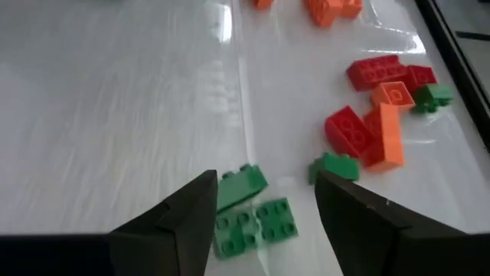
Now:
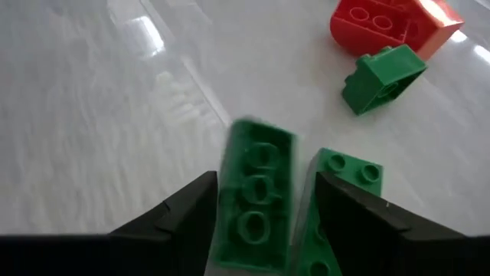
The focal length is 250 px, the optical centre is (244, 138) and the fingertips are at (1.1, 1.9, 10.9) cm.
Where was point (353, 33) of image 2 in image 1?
[335, 136]
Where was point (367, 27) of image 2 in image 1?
[345, 137]
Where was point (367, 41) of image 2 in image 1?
[342, 143]
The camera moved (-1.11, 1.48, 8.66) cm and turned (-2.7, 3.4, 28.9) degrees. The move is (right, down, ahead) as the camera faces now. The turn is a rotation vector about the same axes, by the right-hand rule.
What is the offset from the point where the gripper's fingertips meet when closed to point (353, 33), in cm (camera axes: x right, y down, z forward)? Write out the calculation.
In image 1: (335, 136)
Lens distortion: small
Without the rotation = (335, 136) rotated by (2.7, -3.4, -28.9) degrees = (305, 85)
Shift in y = 85 - 33 = 52 px
Pixels from centre = 85 - 138 = -53 px
Depth = (focal length * move down - pixels from centre * move ahead) / shift = (250 * 1.48 - (-53) * 8.66) / 52 = (370 - (-458.98)) / 52 = 828.98 / 52 = 15.9 cm
Right of the camera = (x - centre x) * depth / focal length = (353 - 244) * 15.9 / 250 = 6.9 cm
Down from the camera = (y - centre y) * depth / focal length = (33 - 138) * 15.9 / 250 = -6.7 cm
From the fingertips = (right, down, depth) - fingertips = (6.9, -6.7, 15.9) - (1.1, 1.9, 10.9) = (5.8, -8.6, 5.0) cm
Between the fingers? no
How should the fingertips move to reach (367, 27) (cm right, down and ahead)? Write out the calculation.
In image 1: (345, 137)
Lens distortion: small
Without the rotation = (345, 137) rotated by (2.7, -3.4, -28.9) degrees = (314, 81)
Shift in y = 81 - 27 = 54 px
Pixels from centre = 81 - 138 = -57 px
Depth = (focal length * move down - pixels from centre * move ahead) / shift = (250 * 1.48 - (-57) * 8.66) / 54 = (370 - (-493.62)) / 54 = 863.62 / 54 = 16.0 cm
Right of the camera = (x - centre x) * depth / focal length = (367 - 244) * 16.0 / 250 = 7.9 cm
Down from the camera = (y - centre y) * depth / focal length = (27 - 138) * 16.0 / 250 = -7.1 cm
From the fingertips = (right, down, depth) - fingertips = (7.9, -7.1, 16.0) - (1.1, 1.9, 10.9) = (6.8, -9.0, 5.1) cm
Between the fingers? no
